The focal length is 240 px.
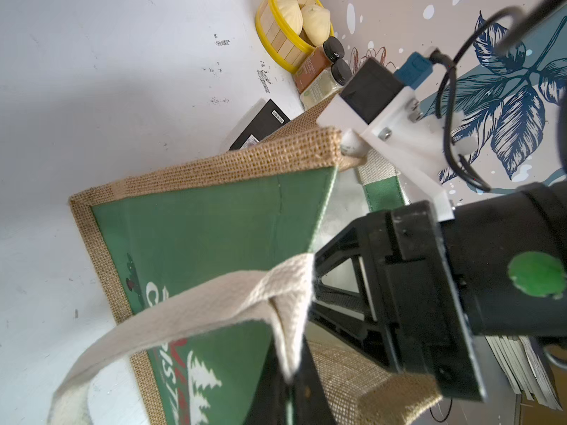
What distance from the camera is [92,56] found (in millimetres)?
302

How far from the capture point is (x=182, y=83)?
36.4cm

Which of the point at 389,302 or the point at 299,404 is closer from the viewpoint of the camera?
the point at 299,404

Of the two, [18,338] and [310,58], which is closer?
[18,338]

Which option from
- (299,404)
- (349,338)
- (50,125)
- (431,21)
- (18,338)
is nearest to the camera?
(299,404)

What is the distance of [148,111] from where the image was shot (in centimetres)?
32.6

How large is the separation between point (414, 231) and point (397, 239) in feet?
0.05

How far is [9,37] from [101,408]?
0.38m

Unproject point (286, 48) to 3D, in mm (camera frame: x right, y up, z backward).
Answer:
(5, 304, -466)

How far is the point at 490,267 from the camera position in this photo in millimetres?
94

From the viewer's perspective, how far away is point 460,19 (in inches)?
19.19

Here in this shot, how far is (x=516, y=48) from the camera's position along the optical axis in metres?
0.46

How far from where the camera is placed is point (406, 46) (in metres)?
0.57

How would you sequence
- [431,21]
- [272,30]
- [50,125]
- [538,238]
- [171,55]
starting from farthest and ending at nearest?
1. [431,21]
2. [272,30]
3. [171,55]
4. [50,125]
5. [538,238]

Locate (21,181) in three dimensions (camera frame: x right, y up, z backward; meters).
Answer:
(-0.263, 0.029, -0.242)

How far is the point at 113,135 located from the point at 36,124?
6.8 centimetres

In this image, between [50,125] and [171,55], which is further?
[171,55]

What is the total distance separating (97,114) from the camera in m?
0.29

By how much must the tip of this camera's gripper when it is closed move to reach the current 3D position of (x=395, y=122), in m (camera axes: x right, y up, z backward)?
(0.062, 0.097, -0.038)

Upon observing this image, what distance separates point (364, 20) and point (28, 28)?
2.208 ft

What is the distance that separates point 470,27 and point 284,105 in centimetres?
41.9

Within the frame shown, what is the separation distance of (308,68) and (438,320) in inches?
19.19

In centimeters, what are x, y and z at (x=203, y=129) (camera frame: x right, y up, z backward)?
(-12.3, 12.0, -36.5)

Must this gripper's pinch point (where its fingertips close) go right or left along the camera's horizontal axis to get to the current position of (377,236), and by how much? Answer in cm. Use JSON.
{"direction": "right", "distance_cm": 4.1}

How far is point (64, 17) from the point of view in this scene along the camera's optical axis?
29.5 centimetres

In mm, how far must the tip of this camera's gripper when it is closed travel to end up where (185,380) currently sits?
108

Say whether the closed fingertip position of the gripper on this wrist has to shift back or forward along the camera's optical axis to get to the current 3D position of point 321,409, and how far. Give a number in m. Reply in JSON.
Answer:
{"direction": "back", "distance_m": 0.035}
